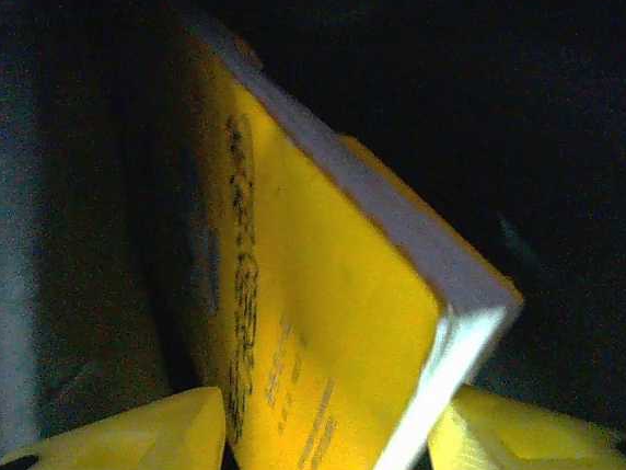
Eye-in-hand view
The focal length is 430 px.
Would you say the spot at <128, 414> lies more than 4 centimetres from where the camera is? Yes.
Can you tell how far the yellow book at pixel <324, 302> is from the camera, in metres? 0.082 metres.
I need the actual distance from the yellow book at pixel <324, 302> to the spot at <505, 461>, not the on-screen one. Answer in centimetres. 3.9 centimetres.
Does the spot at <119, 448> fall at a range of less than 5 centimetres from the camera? No.
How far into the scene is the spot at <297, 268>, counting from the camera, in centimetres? 8.6 centimetres.
